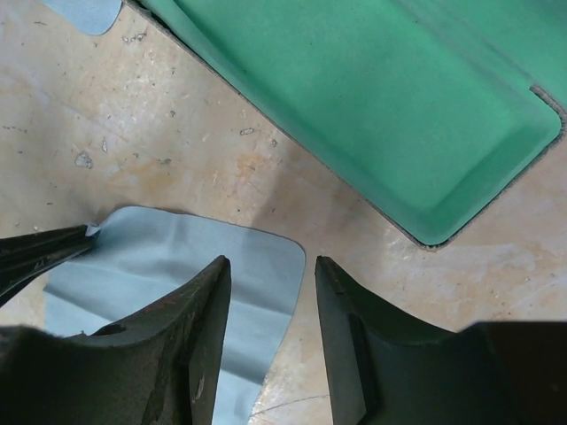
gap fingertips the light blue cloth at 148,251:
73 mm
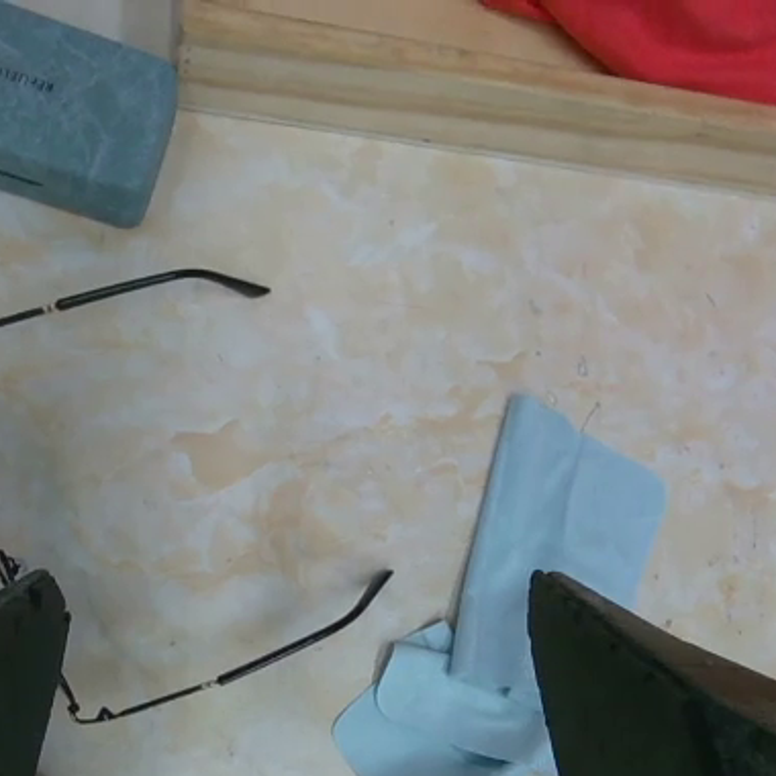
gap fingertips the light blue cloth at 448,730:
223 mm
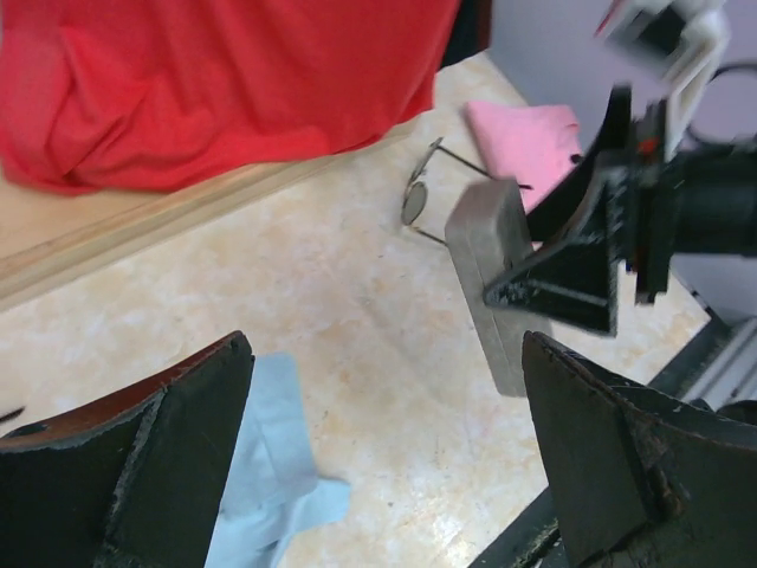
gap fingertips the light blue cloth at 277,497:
303 mm
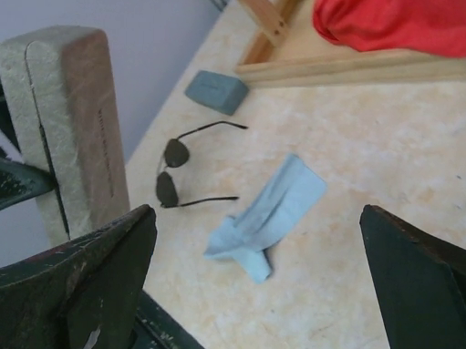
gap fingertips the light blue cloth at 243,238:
366 mm
